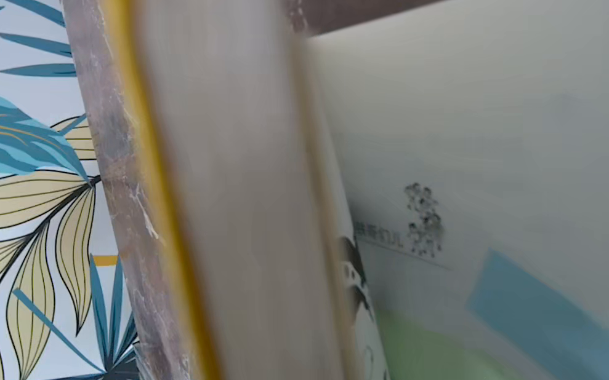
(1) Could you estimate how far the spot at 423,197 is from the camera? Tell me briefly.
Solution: Estimated at 11 centimetres.
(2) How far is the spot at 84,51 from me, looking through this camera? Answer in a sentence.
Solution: Its depth is about 47 centimetres.
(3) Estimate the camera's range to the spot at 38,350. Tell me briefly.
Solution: 61 centimetres from the camera.
